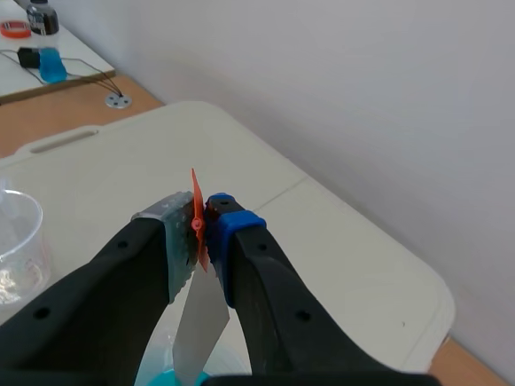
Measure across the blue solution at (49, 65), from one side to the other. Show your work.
Physical span ≈ 6.5 cm
Edge pixels: (39, 69), (61, 61)
Span in the image = sqrt((61 - 39)^2 + (69 - 61)^2) = 23 px
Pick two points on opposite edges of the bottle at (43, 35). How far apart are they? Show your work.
Physical span ≈ 6.3 cm
Edge pixels: (34, 38), (57, 33)
Span in the image = sqrt((57 - 34)^2 + (38 - 33)^2) = 24 px
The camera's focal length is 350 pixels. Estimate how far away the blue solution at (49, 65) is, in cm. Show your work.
Distance from the camera = focal length * physical span / span in the image = 350 * 6.5 / 23 = 98.9 cm
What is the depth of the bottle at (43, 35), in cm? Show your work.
Distance from the camera = focal length * physical span / span in the image = 350 * 6.3 / 24 = 91.9 cm
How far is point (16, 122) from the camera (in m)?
0.837
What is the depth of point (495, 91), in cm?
45.6
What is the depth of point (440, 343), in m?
0.402
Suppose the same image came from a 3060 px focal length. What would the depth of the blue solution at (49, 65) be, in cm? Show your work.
Distance from the camera = focal length * physical span / span in the image = 3060 * 6.5 / 23 = 864.8 cm
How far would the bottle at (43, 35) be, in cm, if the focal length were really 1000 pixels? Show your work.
Distance from the camera = focal length * physical span / span in the image = 1000 * 6.3 / 24 = 262.5 cm
